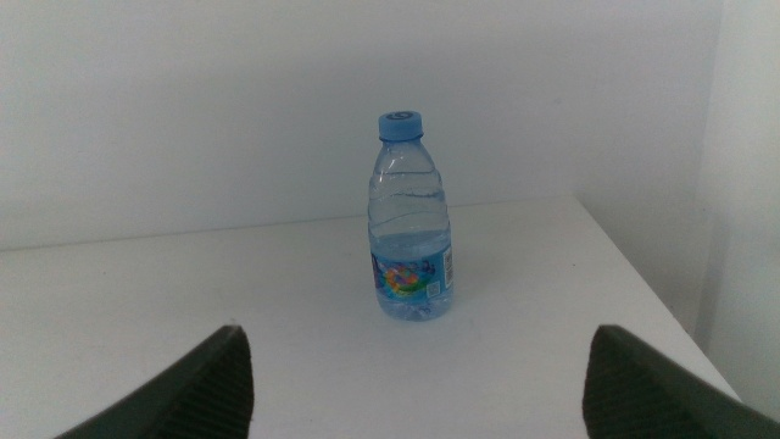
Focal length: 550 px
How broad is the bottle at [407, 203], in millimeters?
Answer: Around 61 mm, I'd say.
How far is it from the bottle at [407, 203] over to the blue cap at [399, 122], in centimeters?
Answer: About 5.9 cm apart.
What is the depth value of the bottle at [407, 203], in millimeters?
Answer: Maybe 406 mm.
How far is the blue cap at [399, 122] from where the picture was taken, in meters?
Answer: Maybe 0.393 m.
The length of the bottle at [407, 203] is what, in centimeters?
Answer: About 16.4 cm.
